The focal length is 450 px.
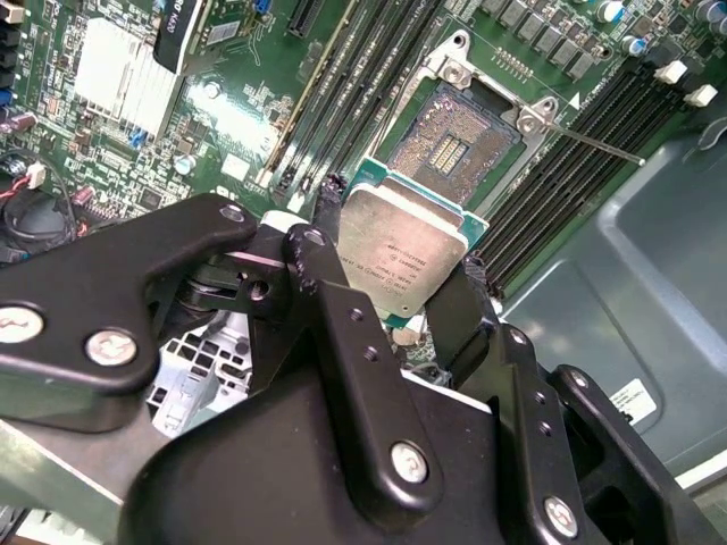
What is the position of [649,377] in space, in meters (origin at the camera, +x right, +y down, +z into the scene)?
(0.116, 0.044, 0.180)

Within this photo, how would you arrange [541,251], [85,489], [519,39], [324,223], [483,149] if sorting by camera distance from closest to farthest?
[85,489] < [324,223] < [519,39] < [483,149] < [541,251]

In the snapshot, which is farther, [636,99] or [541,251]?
[541,251]

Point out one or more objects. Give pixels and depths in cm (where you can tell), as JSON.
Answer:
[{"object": "cpu", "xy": [404, 254], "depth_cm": 14.5}, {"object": "thin wire lever", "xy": [596, 145]}]

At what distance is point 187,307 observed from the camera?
0.339 feet

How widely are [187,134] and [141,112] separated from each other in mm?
24

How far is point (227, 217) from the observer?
0.103m

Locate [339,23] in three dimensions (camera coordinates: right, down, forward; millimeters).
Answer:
(-11, -116, 209)

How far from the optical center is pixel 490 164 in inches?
9.44

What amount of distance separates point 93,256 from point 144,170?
0.668ft

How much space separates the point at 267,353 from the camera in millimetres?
107

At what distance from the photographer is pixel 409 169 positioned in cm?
24.3

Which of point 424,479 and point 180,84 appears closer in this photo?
point 424,479

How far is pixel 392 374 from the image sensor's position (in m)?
0.077

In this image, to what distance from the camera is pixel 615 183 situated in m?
0.245

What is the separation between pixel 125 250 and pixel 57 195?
23.5 centimetres

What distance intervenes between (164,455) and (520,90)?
0.224 m

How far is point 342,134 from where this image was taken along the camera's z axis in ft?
0.770
